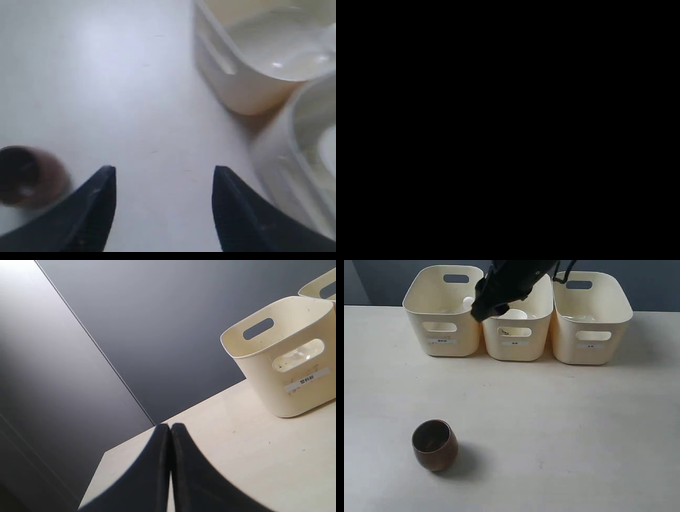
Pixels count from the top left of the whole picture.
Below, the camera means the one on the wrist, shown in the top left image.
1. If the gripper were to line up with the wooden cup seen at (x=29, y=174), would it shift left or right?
left
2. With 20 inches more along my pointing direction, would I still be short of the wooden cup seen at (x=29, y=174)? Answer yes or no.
No.
